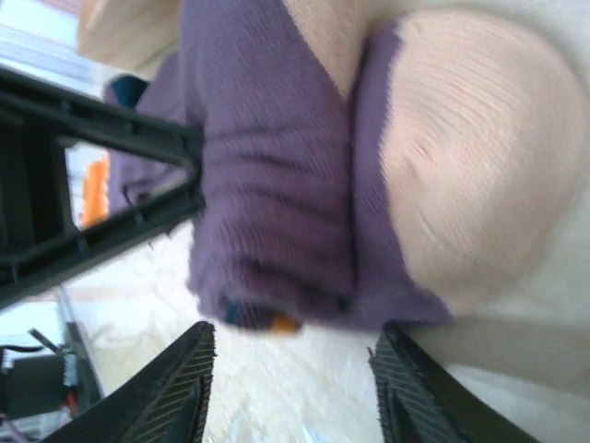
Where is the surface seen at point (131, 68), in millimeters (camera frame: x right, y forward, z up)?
(-153, 341, 142)

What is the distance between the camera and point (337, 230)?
0.287 feet

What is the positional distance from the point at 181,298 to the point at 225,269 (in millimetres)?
146

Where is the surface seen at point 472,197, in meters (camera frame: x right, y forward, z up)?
(0.035, 0.070, 0.004)

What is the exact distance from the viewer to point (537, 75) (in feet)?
0.23

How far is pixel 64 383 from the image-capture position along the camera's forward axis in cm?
39.1

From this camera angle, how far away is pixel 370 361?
10.1 cm

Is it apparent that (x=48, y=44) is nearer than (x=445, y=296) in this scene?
No

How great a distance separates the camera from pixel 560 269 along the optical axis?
6.9cm

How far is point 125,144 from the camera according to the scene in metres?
0.10

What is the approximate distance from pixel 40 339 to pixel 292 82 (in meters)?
0.54

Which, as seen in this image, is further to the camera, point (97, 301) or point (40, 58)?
point (40, 58)

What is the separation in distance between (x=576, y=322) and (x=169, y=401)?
7.8cm

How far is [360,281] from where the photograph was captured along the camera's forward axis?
0.09 m

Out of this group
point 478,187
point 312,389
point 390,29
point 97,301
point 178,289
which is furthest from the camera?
point 97,301

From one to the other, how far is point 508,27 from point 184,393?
0.10 m

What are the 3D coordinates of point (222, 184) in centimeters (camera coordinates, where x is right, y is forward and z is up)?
(-1.7, 8.6, 0.8)

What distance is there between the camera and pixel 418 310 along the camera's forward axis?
8.7 centimetres

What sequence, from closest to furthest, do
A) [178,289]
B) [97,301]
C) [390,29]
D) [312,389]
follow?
[390,29] < [312,389] < [178,289] < [97,301]

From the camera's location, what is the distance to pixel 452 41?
7.8cm

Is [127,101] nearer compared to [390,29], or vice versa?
[390,29]

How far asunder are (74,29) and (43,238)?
702mm

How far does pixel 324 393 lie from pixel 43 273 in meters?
0.09
